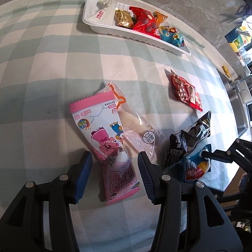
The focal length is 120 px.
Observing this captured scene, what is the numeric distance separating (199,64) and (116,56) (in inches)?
14.35

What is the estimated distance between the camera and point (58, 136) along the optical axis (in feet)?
0.427

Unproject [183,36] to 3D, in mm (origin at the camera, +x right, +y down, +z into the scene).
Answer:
(285, -415, 400)

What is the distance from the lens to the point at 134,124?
0.160 m

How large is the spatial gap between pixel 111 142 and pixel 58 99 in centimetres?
9.6

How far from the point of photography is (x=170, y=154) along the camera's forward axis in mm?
165

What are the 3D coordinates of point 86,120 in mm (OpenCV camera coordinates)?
(-39, -6, 115)

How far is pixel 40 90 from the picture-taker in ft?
0.428

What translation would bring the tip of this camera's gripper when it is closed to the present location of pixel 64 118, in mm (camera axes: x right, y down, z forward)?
(-66, -42, 7)

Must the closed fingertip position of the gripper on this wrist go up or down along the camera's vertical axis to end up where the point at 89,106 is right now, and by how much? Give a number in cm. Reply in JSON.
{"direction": "up", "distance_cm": 5.3}

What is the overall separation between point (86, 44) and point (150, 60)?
136mm

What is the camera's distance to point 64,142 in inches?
5.16

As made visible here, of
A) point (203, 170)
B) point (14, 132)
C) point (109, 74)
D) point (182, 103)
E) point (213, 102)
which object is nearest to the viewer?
point (14, 132)

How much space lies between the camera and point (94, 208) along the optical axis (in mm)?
124

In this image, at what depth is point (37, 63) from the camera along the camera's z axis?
134 millimetres

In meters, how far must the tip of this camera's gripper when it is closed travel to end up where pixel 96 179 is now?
0.041

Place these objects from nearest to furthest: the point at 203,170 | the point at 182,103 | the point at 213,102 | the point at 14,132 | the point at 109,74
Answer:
the point at 14,132
the point at 203,170
the point at 109,74
the point at 182,103
the point at 213,102

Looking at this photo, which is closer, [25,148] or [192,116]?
[25,148]

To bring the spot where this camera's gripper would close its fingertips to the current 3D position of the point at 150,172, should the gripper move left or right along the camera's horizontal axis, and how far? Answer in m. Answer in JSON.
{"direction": "right", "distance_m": 0.031}

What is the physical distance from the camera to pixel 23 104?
0.383ft

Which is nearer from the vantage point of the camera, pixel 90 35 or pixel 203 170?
pixel 203 170

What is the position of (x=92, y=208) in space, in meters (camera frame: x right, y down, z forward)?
(-0.041, 0.108, 0.123)

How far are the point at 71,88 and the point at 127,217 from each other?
20.4 centimetres

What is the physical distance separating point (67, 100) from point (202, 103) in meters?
0.319

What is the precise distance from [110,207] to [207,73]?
1.763ft

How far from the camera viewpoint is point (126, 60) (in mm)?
202

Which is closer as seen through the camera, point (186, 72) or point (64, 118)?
point (64, 118)
